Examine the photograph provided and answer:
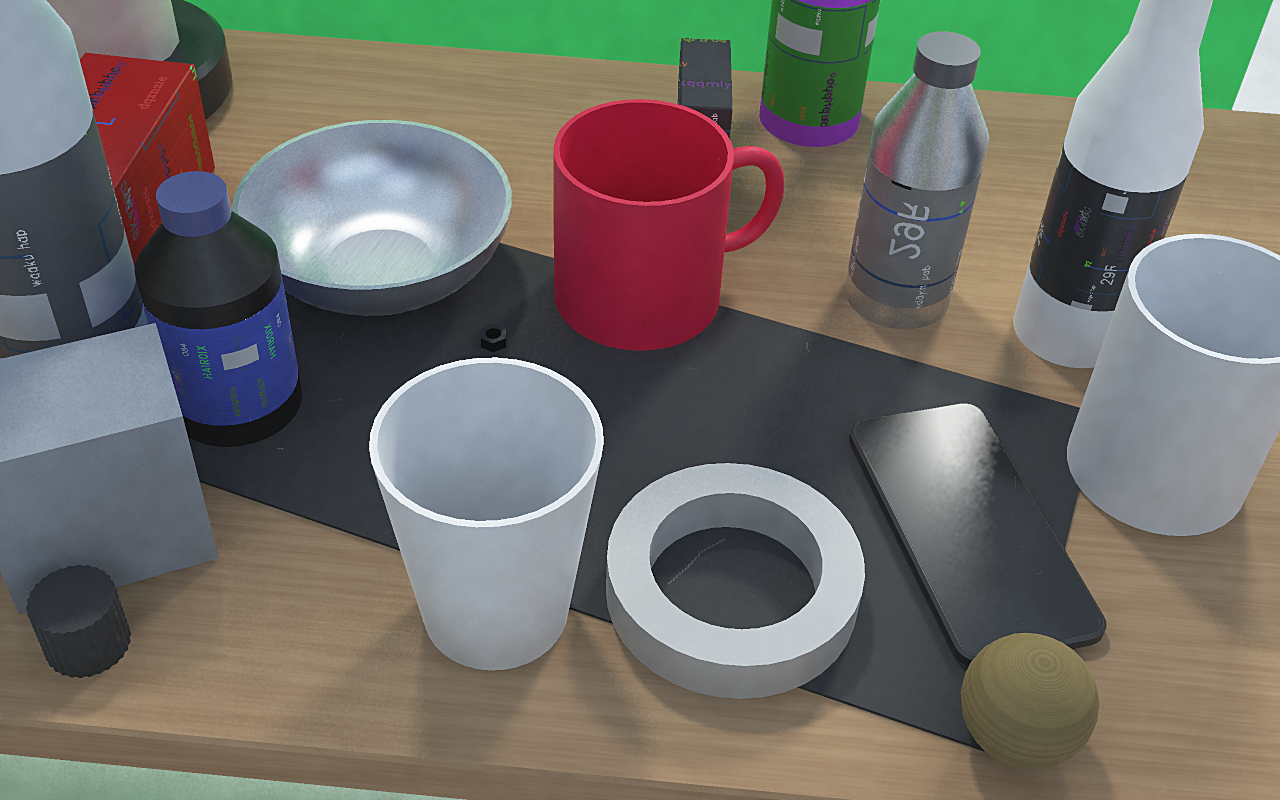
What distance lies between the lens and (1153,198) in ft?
2.31

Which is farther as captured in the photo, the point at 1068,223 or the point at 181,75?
the point at 181,75

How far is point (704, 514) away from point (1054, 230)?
231 mm

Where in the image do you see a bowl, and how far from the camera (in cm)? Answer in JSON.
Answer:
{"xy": [377, 213], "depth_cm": 83.9}

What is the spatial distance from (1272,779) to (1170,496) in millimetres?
134

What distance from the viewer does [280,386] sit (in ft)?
2.33

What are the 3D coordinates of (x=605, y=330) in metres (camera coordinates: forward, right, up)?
(0.770, -0.018, 0.036)

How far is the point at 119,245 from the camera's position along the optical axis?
68.8 cm

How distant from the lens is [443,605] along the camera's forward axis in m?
0.60

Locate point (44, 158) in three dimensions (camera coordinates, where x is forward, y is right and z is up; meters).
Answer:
(0.623, -0.250, 0.101)

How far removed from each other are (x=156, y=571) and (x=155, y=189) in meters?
0.24

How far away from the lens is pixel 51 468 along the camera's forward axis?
595 millimetres

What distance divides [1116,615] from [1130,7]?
2.014 feet

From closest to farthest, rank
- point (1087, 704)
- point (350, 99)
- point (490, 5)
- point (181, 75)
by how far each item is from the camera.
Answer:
1. point (1087, 704)
2. point (181, 75)
3. point (350, 99)
4. point (490, 5)

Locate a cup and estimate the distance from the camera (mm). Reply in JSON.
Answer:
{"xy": [489, 471], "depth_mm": 641}

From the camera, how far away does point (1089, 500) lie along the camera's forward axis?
716 mm

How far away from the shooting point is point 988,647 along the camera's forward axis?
59.9 cm

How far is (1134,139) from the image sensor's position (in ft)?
2.24
